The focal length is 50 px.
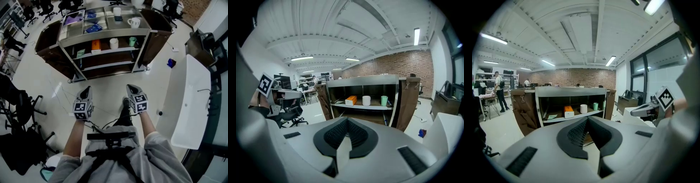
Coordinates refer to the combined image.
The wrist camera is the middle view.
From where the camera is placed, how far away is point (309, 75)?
4.774m

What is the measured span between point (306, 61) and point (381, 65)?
5416 millimetres

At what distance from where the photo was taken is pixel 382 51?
277.4cm

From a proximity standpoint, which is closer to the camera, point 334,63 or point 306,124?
point 306,124

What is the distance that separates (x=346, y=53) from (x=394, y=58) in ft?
10.158

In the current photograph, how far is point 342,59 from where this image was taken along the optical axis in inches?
154.20

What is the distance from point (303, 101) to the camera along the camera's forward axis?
2880 millimetres

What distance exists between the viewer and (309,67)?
415.7cm

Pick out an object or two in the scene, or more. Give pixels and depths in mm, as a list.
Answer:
- orange box (350,100): 570 mm

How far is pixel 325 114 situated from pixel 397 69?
4.001 m

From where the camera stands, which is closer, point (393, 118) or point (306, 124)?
point (393, 118)

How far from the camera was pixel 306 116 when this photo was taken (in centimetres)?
152.3

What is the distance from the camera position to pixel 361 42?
208.2cm

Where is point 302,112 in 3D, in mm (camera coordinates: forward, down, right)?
(1759, 926, -2006)

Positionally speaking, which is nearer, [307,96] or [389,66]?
[389,66]

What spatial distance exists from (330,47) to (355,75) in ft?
11.116

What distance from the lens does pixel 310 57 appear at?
83.90 inches

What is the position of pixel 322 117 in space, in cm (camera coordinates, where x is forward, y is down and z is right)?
(148.9, 84.2, -84.3)
